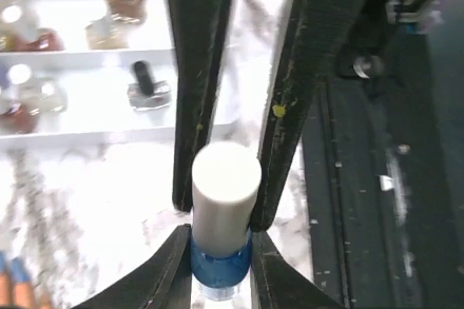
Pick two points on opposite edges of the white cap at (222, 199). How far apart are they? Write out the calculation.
Real size ≈ 1.4 cm
Edges: (193, 199), (255, 199)
Size in the image = 255 - 193 = 62 px
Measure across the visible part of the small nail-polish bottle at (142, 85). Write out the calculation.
Real size ≈ 3.5 cm
Edges: (129, 85), (168, 85)
Size in the image = 168 - 129 = 39 px
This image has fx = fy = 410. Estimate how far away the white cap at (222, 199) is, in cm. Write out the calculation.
Distance from the camera = focal length · real size / size in the image = 410 · 1.4 / 62 = 9.3 cm
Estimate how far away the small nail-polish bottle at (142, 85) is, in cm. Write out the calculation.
Distance from the camera = focal length · real size / size in the image = 410 · 3.5 / 39 = 36.8 cm
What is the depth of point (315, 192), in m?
0.424
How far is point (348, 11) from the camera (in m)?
0.078
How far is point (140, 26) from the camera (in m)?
0.424
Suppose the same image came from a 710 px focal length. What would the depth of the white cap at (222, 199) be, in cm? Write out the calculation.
Distance from the camera = focal length · real size / size in the image = 710 · 1.4 / 62 = 16.0 cm
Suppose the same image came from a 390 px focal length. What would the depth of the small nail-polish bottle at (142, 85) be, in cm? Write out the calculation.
Distance from the camera = focal length · real size / size in the image = 390 · 3.5 / 39 = 35.0 cm
